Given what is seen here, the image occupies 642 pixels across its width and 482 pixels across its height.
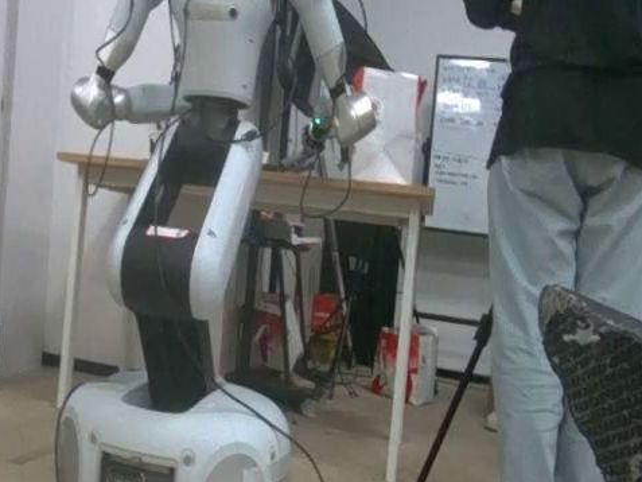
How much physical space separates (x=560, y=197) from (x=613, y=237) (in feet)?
0.407

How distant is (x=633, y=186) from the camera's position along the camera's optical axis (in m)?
1.516

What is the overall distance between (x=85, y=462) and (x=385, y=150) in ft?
4.079

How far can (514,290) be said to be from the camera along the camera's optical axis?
1.545 metres

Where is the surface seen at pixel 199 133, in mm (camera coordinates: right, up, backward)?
(-290, 189, -1540)

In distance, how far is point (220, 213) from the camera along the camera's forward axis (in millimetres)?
1374

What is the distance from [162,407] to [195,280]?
23.4 cm

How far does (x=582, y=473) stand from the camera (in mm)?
1513

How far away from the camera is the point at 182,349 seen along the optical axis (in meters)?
1.309

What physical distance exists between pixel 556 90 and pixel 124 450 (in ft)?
3.545

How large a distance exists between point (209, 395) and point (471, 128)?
102.26 inches

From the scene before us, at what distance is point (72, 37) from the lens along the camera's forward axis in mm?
2594

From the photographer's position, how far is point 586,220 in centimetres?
155.0

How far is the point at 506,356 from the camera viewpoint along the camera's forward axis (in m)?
1.532

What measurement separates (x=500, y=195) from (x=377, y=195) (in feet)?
1.491

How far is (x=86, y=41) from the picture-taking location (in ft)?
8.547

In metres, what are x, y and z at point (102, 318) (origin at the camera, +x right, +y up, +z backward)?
(-0.823, -0.218, -2.366)

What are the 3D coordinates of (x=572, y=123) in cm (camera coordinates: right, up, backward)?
(52.6, 18.4, -151.0)
